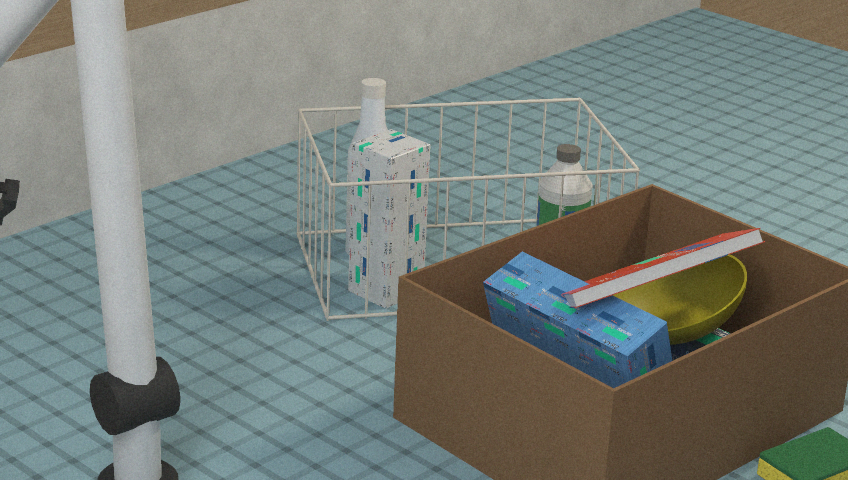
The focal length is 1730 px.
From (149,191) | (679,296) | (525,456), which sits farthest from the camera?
(149,191)

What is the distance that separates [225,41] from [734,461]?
3.251ft

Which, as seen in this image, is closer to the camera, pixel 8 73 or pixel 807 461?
pixel 807 461

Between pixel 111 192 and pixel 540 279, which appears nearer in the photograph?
pixel 111 192

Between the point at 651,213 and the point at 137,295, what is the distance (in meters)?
0.709

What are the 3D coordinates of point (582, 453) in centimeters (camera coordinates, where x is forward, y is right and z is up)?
(165.5, 15.1, -20.4)

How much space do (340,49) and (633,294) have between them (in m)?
0.807

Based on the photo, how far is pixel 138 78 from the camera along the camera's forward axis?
2.311 metres

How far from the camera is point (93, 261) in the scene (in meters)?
2.181

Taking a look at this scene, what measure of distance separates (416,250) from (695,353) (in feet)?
1.700

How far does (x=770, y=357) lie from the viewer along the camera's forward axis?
1772 millimetres

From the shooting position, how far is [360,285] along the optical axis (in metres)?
2.116

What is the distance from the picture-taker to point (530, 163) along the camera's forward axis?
2.529m

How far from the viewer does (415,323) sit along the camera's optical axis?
179.6 centimetres

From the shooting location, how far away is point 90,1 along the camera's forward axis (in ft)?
4.897

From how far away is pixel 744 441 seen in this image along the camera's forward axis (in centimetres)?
179.6

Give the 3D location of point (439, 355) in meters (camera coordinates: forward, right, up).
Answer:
(1.780, 0.016, -0.119)
